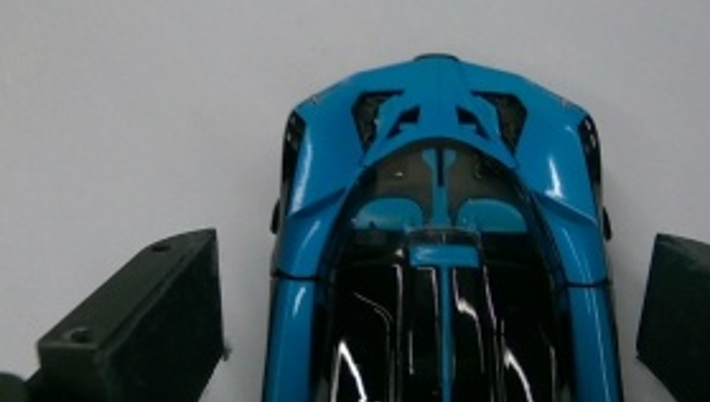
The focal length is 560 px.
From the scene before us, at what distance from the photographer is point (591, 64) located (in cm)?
15.2

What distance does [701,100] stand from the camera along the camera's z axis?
143 mm

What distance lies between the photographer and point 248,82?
15.9cm

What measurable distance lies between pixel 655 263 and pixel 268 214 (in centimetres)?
8.7

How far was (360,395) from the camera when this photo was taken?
74 millimetres

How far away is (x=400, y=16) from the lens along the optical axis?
0.544 feet

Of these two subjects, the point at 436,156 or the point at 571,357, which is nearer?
the point at 571,357

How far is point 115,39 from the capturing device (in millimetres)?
171

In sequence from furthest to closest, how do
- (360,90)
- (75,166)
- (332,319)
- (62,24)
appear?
1. (62,24)
2. (75,166)
3. (360,90)
4. (332,319)

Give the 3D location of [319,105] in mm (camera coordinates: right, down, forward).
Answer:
(-8, -21, 123)

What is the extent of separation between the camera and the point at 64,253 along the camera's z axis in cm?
13.9

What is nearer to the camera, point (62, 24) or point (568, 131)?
point (568, 131)

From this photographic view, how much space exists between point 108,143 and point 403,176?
8.7cm

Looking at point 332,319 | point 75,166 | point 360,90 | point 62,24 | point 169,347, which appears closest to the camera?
point 169,347

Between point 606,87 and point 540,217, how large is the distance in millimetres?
62

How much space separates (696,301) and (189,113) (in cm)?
12.9

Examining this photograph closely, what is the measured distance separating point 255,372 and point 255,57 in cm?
9.0

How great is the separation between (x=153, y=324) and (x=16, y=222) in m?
0.095

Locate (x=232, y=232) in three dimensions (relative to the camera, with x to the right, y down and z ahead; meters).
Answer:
(-0.030, 0.008, 0.138)

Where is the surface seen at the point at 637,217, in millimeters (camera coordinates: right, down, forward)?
(68, 4, 130)

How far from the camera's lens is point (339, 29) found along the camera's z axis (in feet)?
0.542

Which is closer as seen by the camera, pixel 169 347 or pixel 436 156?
pixel 169 347

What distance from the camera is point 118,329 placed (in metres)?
0.066
